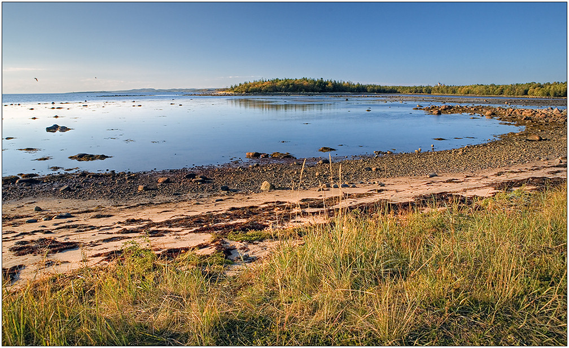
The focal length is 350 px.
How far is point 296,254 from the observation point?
13.1 ft

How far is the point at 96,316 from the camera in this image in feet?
9.82

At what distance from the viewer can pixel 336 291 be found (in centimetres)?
330

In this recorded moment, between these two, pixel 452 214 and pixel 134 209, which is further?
pixel 134 209

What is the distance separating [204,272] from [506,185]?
25.0ft

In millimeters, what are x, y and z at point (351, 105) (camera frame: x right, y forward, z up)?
(12060, 62594, 12211)

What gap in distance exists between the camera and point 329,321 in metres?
2.95

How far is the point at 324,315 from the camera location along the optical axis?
9.89 ft

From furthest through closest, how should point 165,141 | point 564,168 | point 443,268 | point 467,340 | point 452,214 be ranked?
point 165,141 → point 564,168 → point 452,214 → point 443,268 → point 467,340

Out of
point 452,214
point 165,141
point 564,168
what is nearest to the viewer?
point 452,214

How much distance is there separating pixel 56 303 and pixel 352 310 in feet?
8.98

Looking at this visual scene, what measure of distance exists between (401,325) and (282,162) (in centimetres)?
1251

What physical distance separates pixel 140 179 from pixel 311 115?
3019cm

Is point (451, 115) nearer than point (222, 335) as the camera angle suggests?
No

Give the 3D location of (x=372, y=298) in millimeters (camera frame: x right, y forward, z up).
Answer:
(810, 3230, -1146)

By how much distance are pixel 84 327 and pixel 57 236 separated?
439 centimetres

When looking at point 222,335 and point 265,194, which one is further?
point 265,194

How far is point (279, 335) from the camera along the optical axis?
9.59ft

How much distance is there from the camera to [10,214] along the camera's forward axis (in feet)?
28.0

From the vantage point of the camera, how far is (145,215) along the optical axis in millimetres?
8016

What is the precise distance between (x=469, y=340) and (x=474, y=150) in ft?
52.7

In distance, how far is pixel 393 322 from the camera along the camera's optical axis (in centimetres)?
285

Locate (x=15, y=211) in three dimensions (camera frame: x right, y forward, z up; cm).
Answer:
(-669, 870, -94)
